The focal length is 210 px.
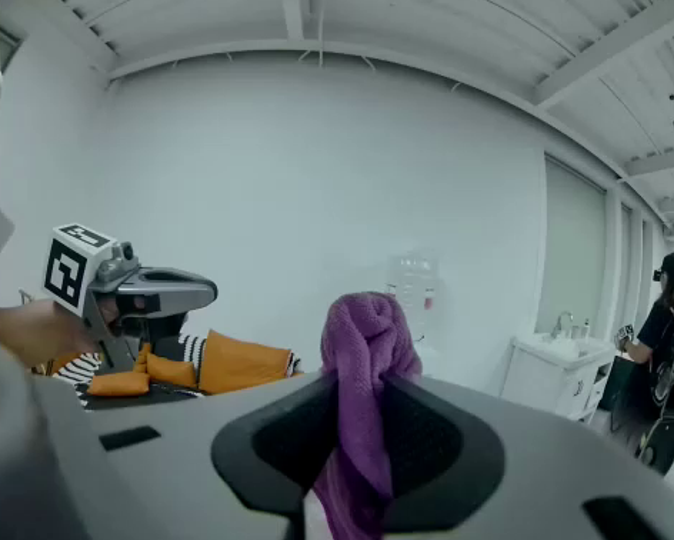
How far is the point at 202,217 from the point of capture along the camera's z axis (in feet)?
4.371

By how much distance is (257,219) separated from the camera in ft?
4.404

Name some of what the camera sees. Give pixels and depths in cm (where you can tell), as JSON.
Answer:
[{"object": "water dispenser", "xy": [413, 287]}, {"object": "purple cloth", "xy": [364, 339], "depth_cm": 10.2}]

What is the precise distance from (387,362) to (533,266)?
2091mm

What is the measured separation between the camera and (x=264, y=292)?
1.353 m

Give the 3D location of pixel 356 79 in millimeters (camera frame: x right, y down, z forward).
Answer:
(100, -1470, 1337)

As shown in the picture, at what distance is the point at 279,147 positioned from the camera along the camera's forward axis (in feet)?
4.391

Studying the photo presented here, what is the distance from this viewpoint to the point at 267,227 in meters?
1.345

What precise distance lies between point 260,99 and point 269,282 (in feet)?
4.364

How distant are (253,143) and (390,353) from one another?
1.645 metres

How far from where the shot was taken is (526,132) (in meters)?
1.355

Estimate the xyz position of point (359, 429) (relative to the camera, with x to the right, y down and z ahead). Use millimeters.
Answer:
(9, 78, 91)

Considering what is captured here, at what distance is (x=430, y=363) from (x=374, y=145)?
1432 millimetres

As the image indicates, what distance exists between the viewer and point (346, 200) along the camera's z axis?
1352mm

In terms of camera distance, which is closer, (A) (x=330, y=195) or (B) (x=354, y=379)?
(B) (x=354, y=379)

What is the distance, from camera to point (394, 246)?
136.4 centimetres

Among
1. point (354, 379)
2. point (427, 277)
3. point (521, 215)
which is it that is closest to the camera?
point (354, 379)

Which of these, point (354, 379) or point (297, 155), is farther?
point (297, 155)
